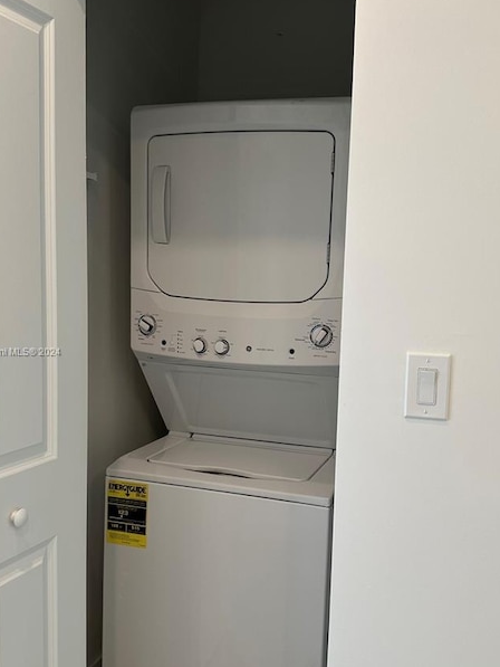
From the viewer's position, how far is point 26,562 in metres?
1.43

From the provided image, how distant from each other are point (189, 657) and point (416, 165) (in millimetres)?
1498

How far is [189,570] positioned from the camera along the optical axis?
1942mm

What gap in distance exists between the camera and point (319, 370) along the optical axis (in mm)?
1998

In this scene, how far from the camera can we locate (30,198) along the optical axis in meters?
1.39

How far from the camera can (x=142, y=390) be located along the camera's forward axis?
246cm

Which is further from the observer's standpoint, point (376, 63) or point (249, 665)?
point (249, 665)

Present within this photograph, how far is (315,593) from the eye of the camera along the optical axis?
1.82 meters

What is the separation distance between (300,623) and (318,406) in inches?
24.4

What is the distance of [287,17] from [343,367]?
1957 millimetres

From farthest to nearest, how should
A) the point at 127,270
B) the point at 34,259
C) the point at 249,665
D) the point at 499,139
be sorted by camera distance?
the point at 127,270, the point at 249,665, the point at 34,259, the point at 499,139

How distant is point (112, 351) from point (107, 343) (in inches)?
1.5

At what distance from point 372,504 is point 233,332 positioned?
0.87m

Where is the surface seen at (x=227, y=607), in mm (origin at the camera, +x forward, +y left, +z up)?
(1911, 64, -762)

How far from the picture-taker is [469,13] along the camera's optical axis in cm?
118

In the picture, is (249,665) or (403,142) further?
(249,665)

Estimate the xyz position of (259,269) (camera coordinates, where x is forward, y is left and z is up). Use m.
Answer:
(2.02, -0.03, 0.18)

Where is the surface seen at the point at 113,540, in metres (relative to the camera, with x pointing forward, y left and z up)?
(2.02, 0.40, -0.60)

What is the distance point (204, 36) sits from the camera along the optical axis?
2.86 m

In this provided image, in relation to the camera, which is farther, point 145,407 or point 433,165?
point 145,407

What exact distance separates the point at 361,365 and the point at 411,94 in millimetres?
489

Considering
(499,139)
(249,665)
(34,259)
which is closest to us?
(499,139)

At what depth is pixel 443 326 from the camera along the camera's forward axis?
4.04ft
